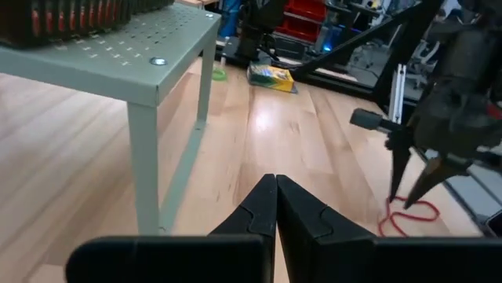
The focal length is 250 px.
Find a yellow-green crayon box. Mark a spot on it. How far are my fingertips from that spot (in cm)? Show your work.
Where the fingertips would meet: pixel (276, 188), depth: about 11.0 cm
Yellow-green crayon box: pixel (271, 77), depth: about 55.5 cm
Forward = object depth - fingertip depth = 55.5 - 11.0 = 44.5 cm
Right of the fingertips: about 2.9 cm
Down from the fingertips: about -16.4 cm
Distance = sqrt(forward^2 + right^2 + down^2) = sqrt(44.5^2 + 2.9^2 + (-16.4)^2) = 47.5 cm
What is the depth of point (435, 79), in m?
0.272
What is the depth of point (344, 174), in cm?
36.4
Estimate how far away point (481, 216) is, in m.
0.353
